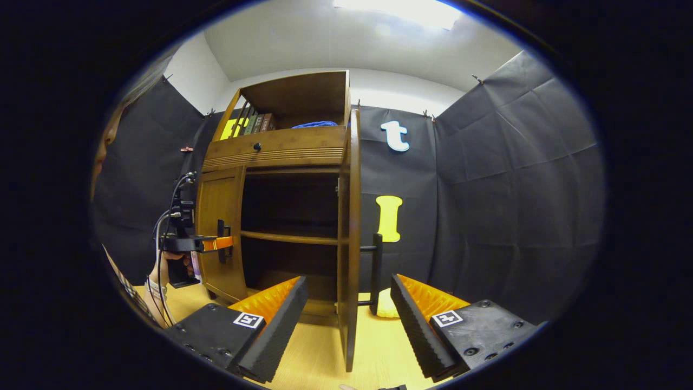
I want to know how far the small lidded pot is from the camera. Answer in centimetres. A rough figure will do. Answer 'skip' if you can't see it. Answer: skip
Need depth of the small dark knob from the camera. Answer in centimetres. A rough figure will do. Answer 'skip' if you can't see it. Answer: Approximately 48 cm
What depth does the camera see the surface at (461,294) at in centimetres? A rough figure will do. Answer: Approximately 67 cm
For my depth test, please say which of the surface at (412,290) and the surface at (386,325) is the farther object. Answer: The surface at (386,325)
